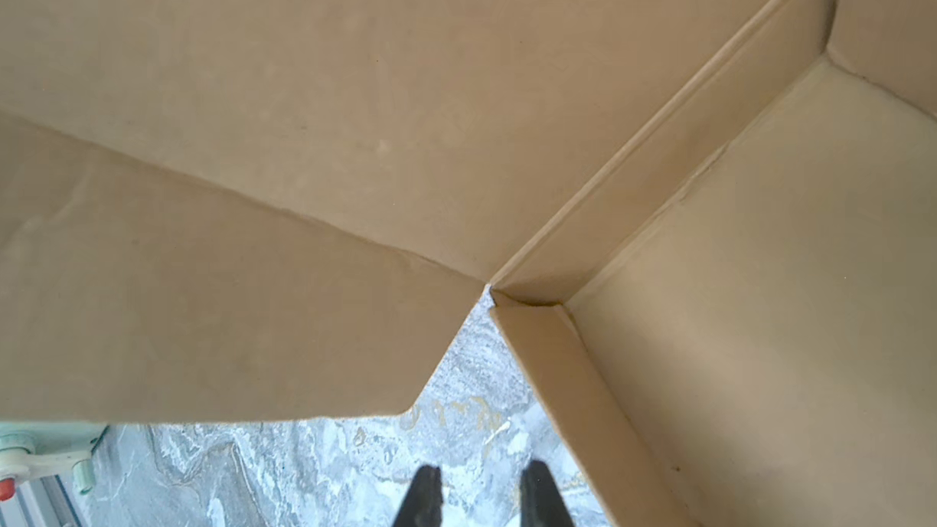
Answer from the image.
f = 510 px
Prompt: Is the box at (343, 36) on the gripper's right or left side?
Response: left

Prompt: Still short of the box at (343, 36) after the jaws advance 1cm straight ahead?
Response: yes

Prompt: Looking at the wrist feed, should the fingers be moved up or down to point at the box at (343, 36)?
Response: up

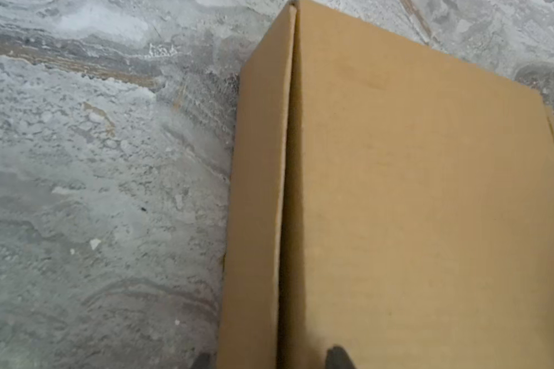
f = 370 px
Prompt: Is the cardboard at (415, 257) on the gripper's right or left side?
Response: right

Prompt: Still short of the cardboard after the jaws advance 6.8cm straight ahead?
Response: no

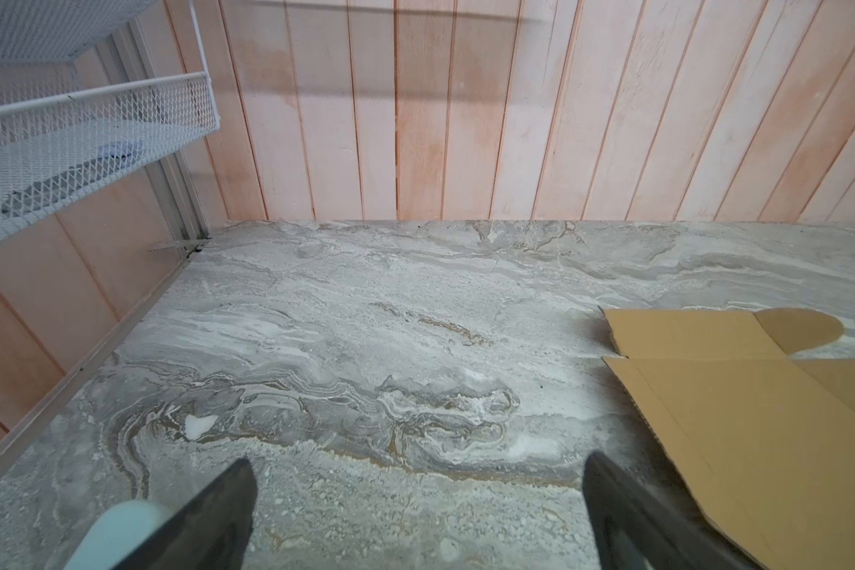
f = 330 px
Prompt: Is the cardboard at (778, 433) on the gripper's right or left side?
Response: right

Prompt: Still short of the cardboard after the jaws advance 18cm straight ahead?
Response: no

